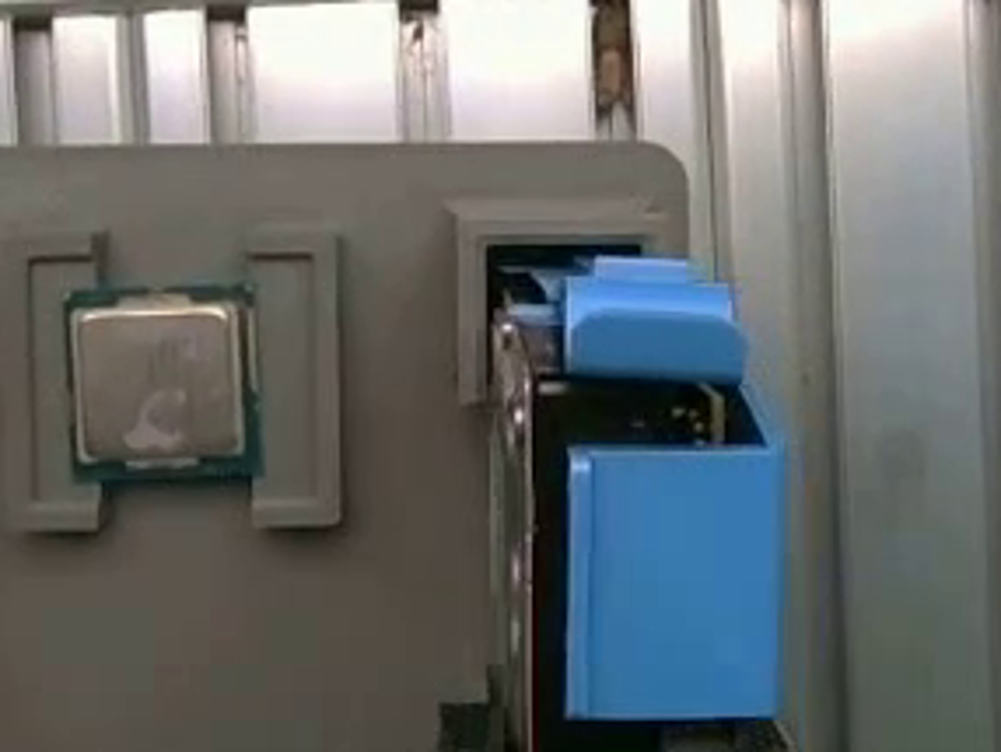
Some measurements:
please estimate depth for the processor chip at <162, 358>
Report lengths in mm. 269 millimetres
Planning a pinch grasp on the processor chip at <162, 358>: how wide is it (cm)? 3.5 centimetres
